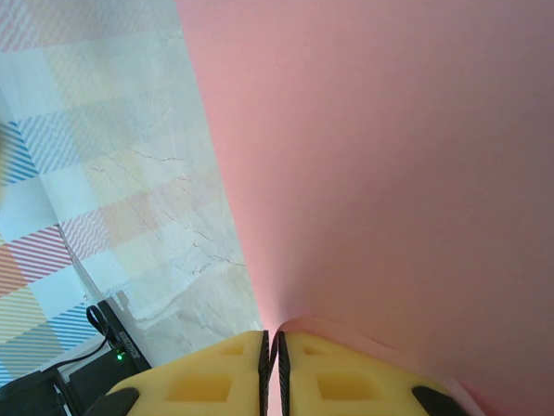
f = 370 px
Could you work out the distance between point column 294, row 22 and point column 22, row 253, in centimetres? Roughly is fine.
65 centimetres
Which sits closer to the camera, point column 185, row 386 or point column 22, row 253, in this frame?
point column 185, row 386
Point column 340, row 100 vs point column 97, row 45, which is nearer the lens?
point column 340, row 100
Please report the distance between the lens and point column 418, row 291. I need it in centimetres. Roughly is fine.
6 centimetres
